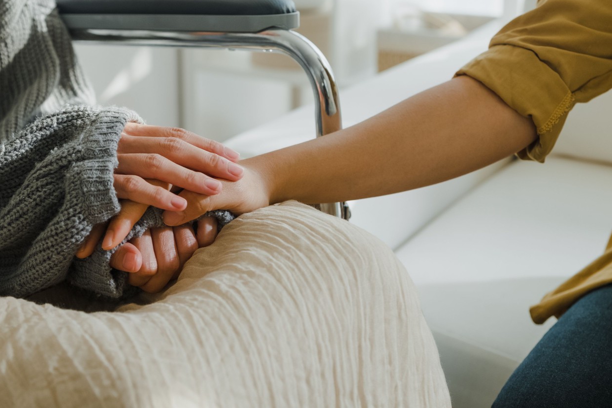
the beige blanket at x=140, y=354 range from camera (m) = 0.90
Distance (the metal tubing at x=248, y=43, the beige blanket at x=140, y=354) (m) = 0.45
